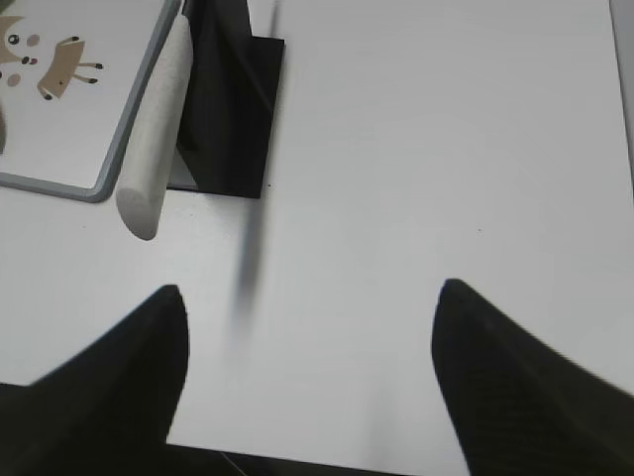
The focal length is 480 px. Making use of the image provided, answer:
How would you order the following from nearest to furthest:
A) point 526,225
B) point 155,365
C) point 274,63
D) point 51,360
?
point 155,365, point 51,360, point 526,225, point 274,63

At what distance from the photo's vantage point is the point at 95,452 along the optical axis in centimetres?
7.2

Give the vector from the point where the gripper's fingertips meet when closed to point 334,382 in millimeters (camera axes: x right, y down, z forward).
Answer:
(12, 92, 230)

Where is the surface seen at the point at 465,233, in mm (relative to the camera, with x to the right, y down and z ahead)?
(117, 11, 391)

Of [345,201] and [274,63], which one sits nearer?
[345,201]

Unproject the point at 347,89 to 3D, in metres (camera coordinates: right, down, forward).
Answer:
(0.025, -0.116, 0.433)

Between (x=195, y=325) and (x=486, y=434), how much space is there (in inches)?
11.76

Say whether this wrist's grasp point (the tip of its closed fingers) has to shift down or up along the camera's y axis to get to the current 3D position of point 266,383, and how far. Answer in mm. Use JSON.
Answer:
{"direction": "down", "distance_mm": 92}

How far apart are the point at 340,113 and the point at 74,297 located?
0.258 meters

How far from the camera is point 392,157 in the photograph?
1.351 feet

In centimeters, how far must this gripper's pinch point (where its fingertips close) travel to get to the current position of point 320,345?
24.8

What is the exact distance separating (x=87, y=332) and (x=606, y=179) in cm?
42.8

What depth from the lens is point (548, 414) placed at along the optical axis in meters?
0.069

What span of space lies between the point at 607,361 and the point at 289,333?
234 mm

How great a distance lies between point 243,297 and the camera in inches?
14.56

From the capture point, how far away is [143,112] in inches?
9.94

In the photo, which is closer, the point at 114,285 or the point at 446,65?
the point at 114,285

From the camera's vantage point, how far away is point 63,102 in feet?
1.354

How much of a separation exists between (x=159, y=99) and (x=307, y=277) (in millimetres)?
177

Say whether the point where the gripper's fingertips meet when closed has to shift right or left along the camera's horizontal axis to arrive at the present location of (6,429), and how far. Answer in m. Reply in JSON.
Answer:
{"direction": "left", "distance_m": 0.040}

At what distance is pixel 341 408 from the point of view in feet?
1.135

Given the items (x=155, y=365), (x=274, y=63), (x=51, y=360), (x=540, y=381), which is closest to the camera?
(x=540, y=381)

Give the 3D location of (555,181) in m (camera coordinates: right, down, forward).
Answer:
(0.196, -0.031, 0.407)

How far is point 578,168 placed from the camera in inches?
16.21

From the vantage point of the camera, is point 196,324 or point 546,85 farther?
point 546,85

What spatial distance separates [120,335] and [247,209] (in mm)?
303

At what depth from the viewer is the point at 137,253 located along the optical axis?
1.243 feet
